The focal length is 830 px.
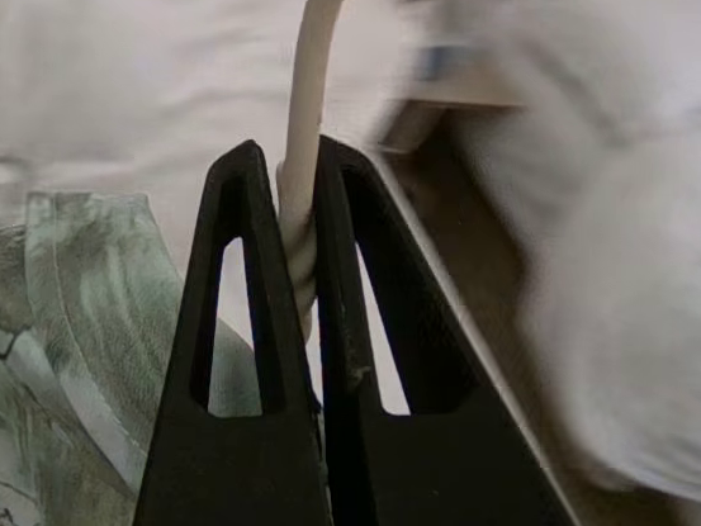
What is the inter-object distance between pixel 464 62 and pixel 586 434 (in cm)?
85.5

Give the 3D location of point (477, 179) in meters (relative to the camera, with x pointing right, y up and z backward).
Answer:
(0.280, 0.196, -1.973)

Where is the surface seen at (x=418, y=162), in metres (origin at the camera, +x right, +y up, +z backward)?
(0.158, 0.251, -2.098)

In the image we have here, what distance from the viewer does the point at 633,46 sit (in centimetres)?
164.8

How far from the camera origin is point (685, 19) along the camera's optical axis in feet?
5.843

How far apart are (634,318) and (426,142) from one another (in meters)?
0.825

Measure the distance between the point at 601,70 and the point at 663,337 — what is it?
0.569 meters

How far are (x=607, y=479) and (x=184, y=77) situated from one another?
981 millimetres

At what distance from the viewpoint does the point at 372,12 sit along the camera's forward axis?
3.841ft

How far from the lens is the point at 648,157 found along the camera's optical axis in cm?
149.4

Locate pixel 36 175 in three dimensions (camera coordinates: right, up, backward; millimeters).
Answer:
(-355, 97, -880)

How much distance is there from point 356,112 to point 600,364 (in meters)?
0.607

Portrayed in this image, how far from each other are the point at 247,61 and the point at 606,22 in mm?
989

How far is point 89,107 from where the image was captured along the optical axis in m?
0.853

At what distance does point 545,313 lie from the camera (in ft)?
4.989

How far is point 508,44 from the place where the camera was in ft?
6.129

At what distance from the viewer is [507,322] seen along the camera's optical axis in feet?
6.297

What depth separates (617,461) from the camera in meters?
1.399
